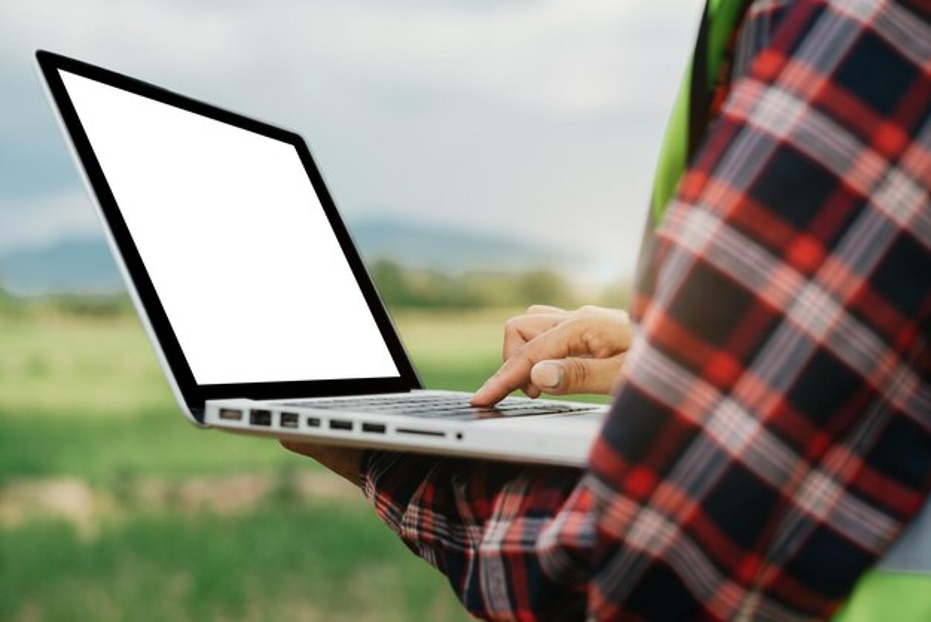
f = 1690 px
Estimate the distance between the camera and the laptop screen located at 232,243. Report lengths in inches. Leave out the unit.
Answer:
41.0
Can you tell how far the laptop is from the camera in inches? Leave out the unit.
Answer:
41.5
